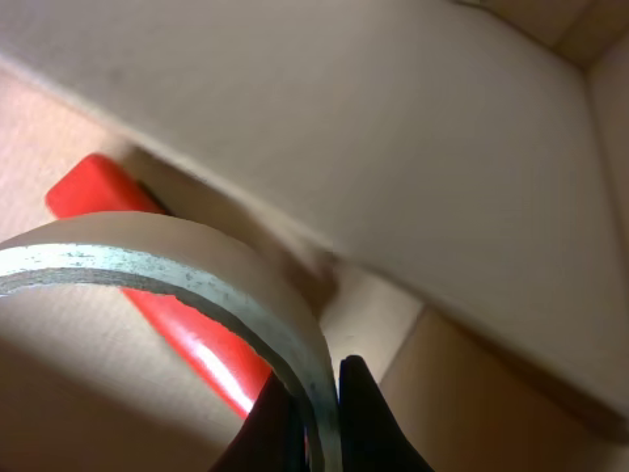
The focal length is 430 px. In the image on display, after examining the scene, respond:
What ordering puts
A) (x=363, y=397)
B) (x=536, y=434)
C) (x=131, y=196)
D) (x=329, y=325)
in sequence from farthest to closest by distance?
(x=329, y=325), (x=131, y=196), (x=536, y=434), (x=363, y=397)

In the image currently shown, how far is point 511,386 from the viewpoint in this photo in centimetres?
11.2

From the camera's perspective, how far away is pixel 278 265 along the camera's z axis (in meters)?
0.16

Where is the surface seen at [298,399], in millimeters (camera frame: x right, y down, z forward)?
(-3, 28, 74)

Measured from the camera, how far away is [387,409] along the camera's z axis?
2.65 inches

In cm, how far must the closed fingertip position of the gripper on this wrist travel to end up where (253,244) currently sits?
7.4

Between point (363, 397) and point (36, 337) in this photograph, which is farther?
point (36, 337)

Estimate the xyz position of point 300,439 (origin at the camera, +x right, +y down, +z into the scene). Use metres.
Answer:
(-0.002, 0.034, 0.071)

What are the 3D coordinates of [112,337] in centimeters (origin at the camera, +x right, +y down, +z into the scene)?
(-7.2, 3.6, 15.4)

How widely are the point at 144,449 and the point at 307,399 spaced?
0.12 metres

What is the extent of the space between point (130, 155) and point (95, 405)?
0.09 metres

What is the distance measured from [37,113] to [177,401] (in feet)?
0.37

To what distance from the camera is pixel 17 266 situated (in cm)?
7.1

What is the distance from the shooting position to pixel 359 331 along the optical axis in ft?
0.54

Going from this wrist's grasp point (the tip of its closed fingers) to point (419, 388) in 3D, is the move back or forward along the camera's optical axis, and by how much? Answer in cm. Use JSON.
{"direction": "forward", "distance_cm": 5.1}

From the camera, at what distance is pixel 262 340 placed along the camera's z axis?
75mm

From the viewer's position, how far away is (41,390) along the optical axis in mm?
155

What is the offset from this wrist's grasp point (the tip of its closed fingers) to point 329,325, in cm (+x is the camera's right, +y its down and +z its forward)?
(0.3, 0.0, 6.7)

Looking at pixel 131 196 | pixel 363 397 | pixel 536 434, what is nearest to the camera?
pixel 363 397

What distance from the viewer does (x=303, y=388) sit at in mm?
75

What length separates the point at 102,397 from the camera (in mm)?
157

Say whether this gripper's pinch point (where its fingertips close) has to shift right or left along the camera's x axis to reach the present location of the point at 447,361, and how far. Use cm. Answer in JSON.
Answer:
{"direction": "right", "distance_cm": 4.1}

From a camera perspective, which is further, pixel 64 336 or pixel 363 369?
pixel 64 336

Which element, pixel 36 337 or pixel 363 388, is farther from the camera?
pixel 36 337

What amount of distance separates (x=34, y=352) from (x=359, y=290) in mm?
118
